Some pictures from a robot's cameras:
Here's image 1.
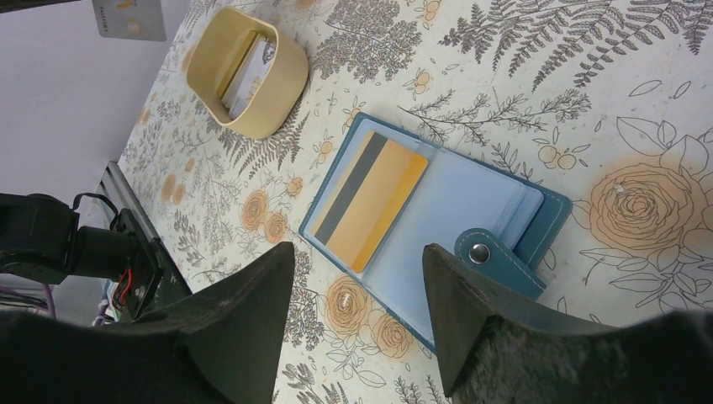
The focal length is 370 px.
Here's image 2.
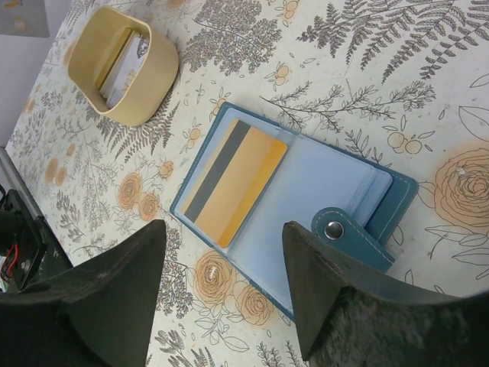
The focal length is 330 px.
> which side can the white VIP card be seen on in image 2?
left
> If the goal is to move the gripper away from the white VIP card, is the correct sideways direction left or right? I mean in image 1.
right
